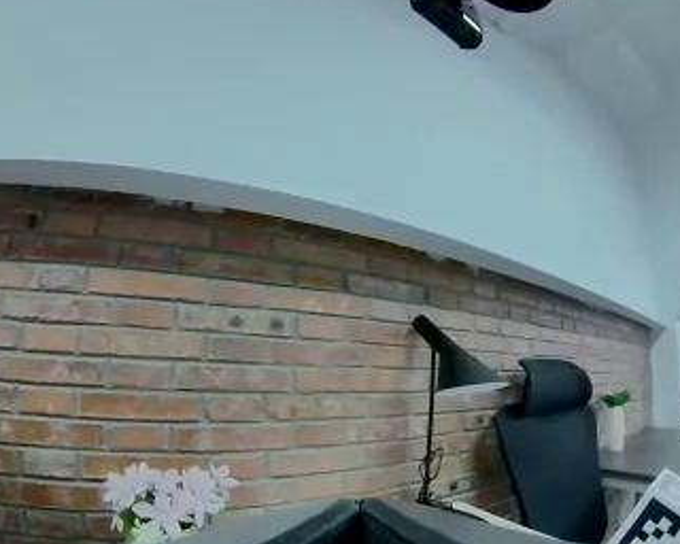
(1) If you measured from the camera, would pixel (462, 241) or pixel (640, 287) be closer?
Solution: pixel (462, 241)
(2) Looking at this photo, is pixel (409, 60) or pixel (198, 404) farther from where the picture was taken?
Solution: Pixel (409, 60) is further.
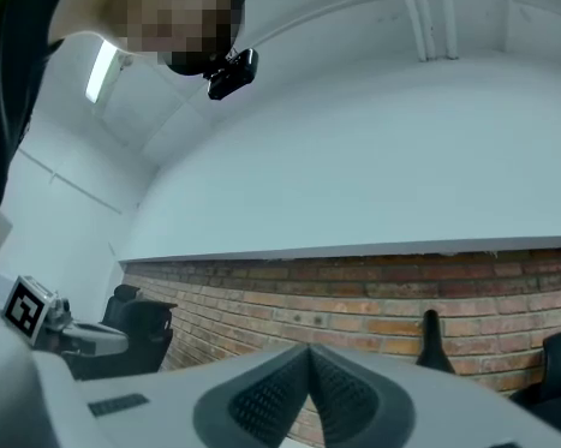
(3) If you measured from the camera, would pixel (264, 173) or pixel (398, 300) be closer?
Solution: pixel (398, 300)
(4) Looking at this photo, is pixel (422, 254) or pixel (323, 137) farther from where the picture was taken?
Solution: Pixel (323, 137) is further.
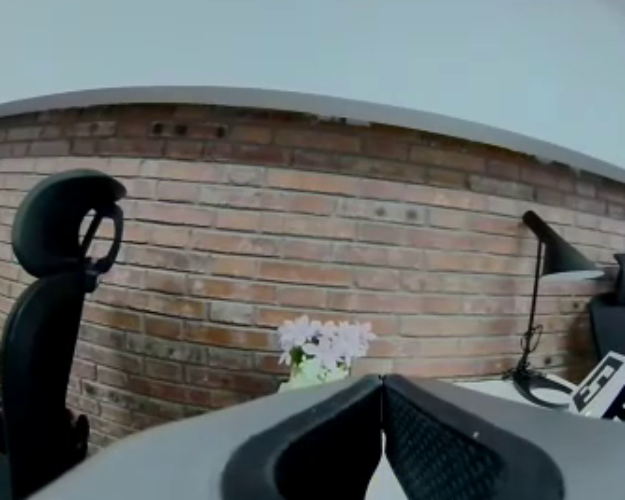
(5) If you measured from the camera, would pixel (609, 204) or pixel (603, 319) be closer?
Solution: pixel (603, 319)
